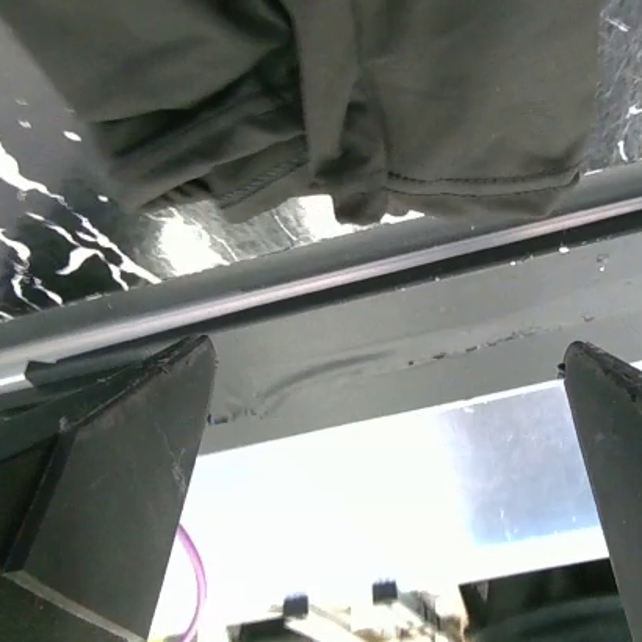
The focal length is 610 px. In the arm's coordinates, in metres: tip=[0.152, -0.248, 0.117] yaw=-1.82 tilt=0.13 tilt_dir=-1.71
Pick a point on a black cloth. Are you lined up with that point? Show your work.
Black cloth: pixel (381, 50)
Where the gripper would land: (365, 171)
Error right in the image ≈ 0.006 m
Error up in the image ≈ 0.032 m
Image right, in the arm's axes = (cos(yaw), sin(yaw)) = (cos(-1.82), sin(-1.82)) = (-0.247, -0.969)
Image up, in the arm's axes = (-sin(yaw), cos(yaw)) = (0.969, -0.247)
Move = error right × image right + error up × image up = 0.006 × (-0.247, -0.969) + 0.032 × (0.969, -0.247) = (0.030, -0.014) m
Goal = tip + move = (0.152, -0.248) + (0.030, -0.014) = (0.182, -0.262) m
Length of the move = √(0.030² + (-0.014)²) = 0.033 m
Lined up (within 0.02 m)? 0.033 ≥ 0.02, so no
